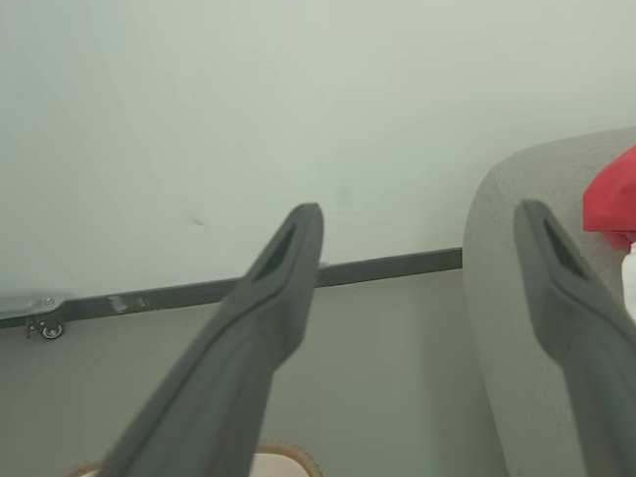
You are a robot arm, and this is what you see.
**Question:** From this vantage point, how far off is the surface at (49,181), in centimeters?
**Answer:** around 91.6 cm

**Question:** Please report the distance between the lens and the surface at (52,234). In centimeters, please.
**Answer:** around 97.3 cm

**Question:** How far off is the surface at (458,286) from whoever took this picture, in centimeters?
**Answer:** around 88.2 cm

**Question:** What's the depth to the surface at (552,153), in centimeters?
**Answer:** around 47.9 cm

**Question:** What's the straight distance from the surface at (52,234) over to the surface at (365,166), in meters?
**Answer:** around 0.594 m

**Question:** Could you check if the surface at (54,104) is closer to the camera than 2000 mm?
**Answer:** yes

